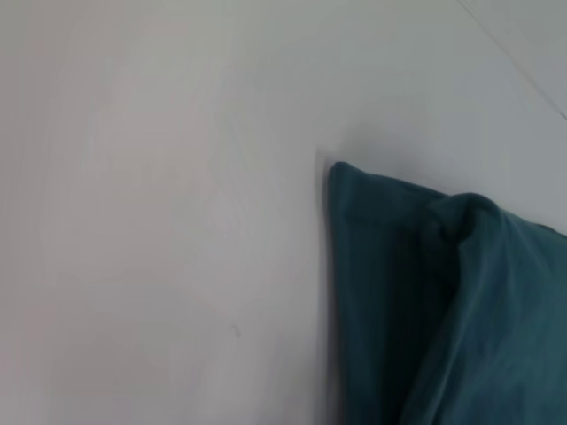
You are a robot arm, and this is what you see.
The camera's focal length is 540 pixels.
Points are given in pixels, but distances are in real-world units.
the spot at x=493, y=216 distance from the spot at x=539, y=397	12 cm.
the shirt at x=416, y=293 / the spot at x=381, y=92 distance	10 cm.
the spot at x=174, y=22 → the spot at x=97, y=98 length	4 cm.
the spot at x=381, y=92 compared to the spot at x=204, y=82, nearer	The spot at x=204, y=82.
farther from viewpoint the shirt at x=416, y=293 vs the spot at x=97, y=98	The shirt at x=416, y=293.
